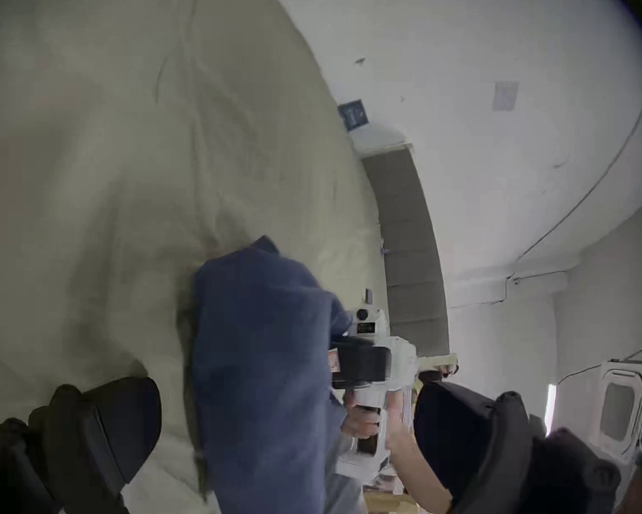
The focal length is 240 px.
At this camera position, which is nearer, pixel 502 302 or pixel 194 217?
pixel 194 217

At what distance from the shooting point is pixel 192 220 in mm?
116

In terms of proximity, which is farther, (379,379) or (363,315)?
(363,315)

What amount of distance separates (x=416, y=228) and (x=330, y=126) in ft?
2.296

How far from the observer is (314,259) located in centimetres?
30.3

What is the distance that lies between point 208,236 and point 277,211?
102mm

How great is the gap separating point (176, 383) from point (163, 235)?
7.2cm

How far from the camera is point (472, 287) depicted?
381.4 cm

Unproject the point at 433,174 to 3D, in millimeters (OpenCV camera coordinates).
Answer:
(852, -616, 1619)

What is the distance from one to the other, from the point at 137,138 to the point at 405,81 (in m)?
1.262

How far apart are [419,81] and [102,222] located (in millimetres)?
1330

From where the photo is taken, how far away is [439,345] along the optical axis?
2.986ft

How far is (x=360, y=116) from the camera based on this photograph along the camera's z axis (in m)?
1.146

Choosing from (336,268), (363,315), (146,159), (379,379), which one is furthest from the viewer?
(336,268)

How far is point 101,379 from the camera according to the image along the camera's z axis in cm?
5.5

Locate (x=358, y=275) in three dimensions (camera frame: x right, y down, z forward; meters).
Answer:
(0.097, 0.048, 0.614)

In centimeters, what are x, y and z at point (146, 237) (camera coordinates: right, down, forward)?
(-7.8, -1.0, 8.7)

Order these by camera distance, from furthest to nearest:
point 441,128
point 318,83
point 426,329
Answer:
1. point 441,128
2. point 426,329
3. point 318,83

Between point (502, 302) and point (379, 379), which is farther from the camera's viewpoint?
point (502, 302)

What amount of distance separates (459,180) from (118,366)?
6.865 ft

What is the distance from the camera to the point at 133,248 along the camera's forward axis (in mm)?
80

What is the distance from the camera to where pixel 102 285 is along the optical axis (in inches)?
2.54

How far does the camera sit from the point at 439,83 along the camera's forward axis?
907 millimetres
